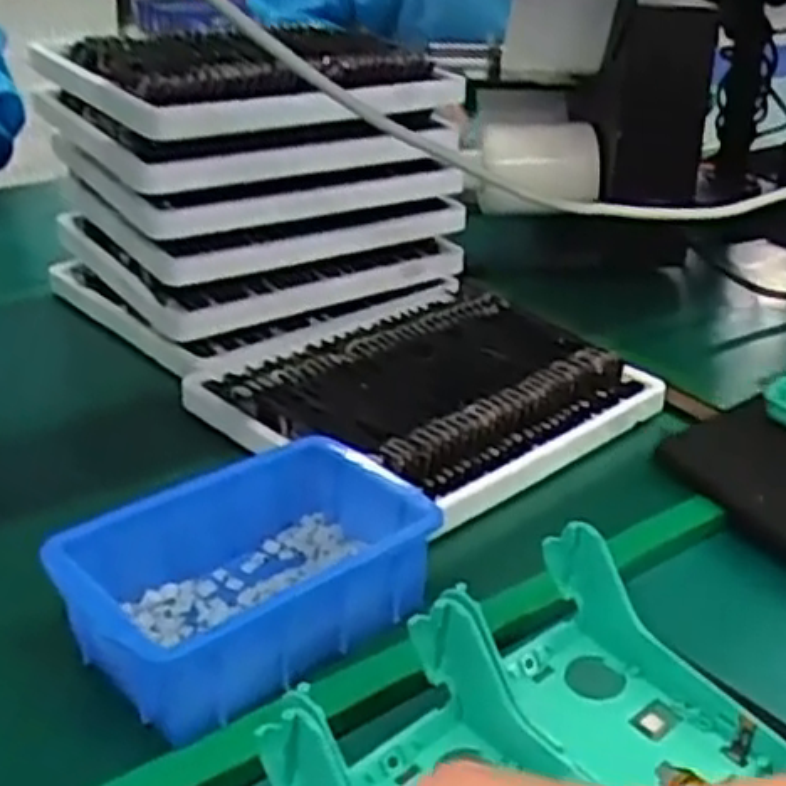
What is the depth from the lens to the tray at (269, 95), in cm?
73.7
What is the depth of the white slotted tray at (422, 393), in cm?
67.1
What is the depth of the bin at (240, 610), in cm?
47.9
